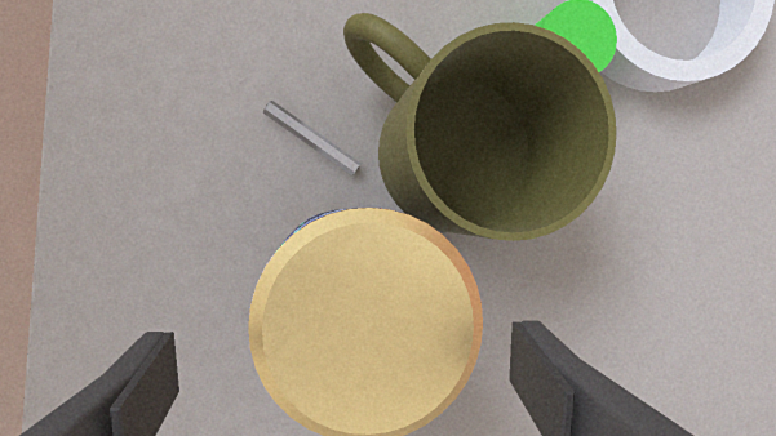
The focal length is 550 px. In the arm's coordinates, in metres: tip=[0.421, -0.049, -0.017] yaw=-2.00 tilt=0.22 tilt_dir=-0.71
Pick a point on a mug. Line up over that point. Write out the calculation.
Mug: at (490, 128)
Going straight down, the gripper lands at: (345, 352)
Error right in the picture: about 0.081 m
Error up in the picture: about 0.079 m
Picture right, in the arm's axes = (cos(yaw), sin(yaw)) = (cos(-2.00), sin(-2.00)) = (-0.416, -0.909)
Picture up, in the arm's axes = (-sin(yaw), cos(yaw)) = (0.909, -0.416)
Move = error right * picture right + error up * picture up = 0.081 * (-0.416, -0.909) + 0.079 * (0.909, -0.416) = (0.038, -0.106) m
Goal = tip + move = (0.421, -0.049) + (0.038, -0.106) = (0.459, -0.155) m
Distance to move = sqrt(0.038^2 + (-0.106)^2) = 0.113 m
Lined up already (within 0.02 m)? 0.113 >= 0.02, so no
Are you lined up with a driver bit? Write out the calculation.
Driver bit: at (311, 137)
Going straight down, the gripper lands at: (345, 352)
Error right in the picture: about -0.008 m
Error up in the picture: about 0.075 m
Picture right, in the arm's axes = (cos(yaw), sin(yaw)) = (cos(-2.00), sin(-2.00)) = (-0.416, -0.909)
Picture up, in the arm's axes = (-sin(yaw), cos(yaw)) = (0.909, -0.416)
Move = error right * picture right + error up * picture up = -0.008 * (-0.416, -0.909) + 0.075 * (0.909, -0.416) = (0.072, -0.024) m
Goal = tip + move = (0.421, -0.049) + (0.072, -0.024) = (0.493, -0.073) m
Distance to move = sqrt(0.072^2 + (-0.024)^2) = 0.076 m
Lined up (within 0.02 m)? 0.076 >= 0.02, so no
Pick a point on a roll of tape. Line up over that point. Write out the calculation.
Roll of tape: at (722, 48)
Going straight down, the gripper lands at: (345, 352)
Error right in the picture: about 0.194 m
Error up in the picture: about 0.116 m
Picture right, in the arm's axes = (cos(yaw), sin(yaw)) = (cos(-2.00), sin(-2.00)) = (-0.416, -0.909)
Picture up, in the arm's axes = (-sin(yaw), cos(yaw)) = (0.909, -0.416)
Move = error right * picture right + error up * picture up = 0.194 * (-0.416, -0.909) + 0.116 * (0.909, -0.416) = (0.025, -0.225) m
Goal = tip + move = (0.421, -0.049) + (0.025, -0.225) = (0.446, -0.274) m
Distance to move = sqrt(0.025^2 + (-0.225)^2) = 0.226 m
Lined up already (within 0.02 m)? 0.226 >= 0.02, so no
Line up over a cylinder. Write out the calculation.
Cylinder: at (584, 29)
Going straight down, the gripper lands at: (345, 352)
Error right in the picture: about 0.116 m
Error up in the picture: about 0.120 m
Picture right, in the arm's axes = (cos(yaw), sin(yaw)) = (cos(-2.00), sin(-2.00)) = (-0.416, -0.909)
Picture up, in the arm's axes = (-sin(yaw), cos(yaw)) = (0.909, -0.416)
Move = error right * picture right + error up * picture up = 0.116 * (-0.416, -0.909) + 0.120 * (0.909, -0.416) = (0.061, -0.155) m
Goal = tip + move = (0.421, -0.049) + (0.061, -0.155) = (0.482, -0.204) m
Distance to move = sqrt(0.061^2 + (-0.155)^2) = 0.167 m
Lined up already (within 0.02 m)? 0.167 >= 0.02, so no
